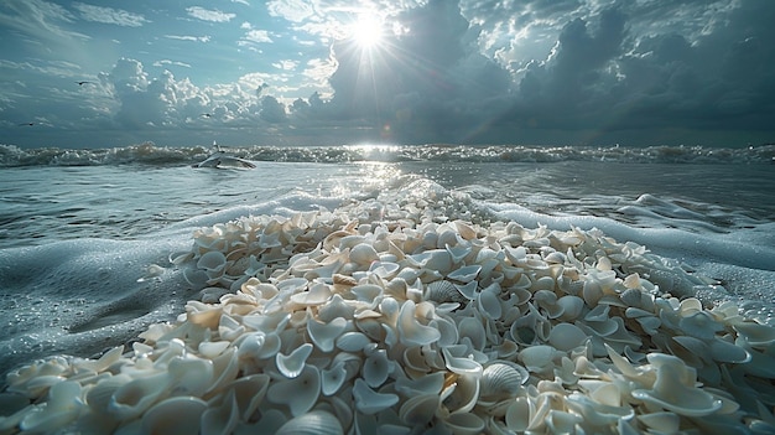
- Let me check the distance from the white seashell near (676, 389) to the fan-shaped shell near (297, 391).
- 9.9 inches
- How far away from the viewer does the fan-shaped shell near (297, 391) sit?
- 11.4 inches
